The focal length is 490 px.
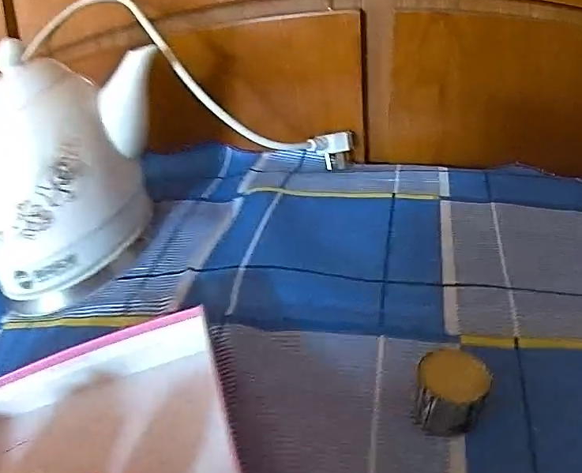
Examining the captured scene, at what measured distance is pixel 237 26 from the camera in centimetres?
42.1

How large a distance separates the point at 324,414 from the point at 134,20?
405 mm

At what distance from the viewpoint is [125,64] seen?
0.33m

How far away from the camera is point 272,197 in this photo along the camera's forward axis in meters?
0.40

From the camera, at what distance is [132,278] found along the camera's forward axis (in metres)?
0.35

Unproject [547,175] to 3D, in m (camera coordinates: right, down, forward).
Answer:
(0.226, -0.066, 0.399)

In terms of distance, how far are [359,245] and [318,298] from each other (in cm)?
6.3

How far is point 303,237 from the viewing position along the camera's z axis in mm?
348

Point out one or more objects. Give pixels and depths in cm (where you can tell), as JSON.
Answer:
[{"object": "white kettle", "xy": [48, 209], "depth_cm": 30.8}, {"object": "dark cut cylinder", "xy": [452, 391], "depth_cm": 19.7}, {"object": "pink-rimmed tray", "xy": [217, 418]}]

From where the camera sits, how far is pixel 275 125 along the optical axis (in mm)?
471

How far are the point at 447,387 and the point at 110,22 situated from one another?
1.475ft

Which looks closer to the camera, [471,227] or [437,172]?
[471,227]

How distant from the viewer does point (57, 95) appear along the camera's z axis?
31.0 centimetres

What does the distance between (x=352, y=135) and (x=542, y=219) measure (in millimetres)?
196

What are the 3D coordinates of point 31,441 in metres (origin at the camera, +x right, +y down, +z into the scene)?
(-0.160, 0.103, 0.238)

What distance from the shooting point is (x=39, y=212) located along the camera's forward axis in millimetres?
305

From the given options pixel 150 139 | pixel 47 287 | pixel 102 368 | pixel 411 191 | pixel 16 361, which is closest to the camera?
pixel 102 368

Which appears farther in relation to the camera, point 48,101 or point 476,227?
point 476,227
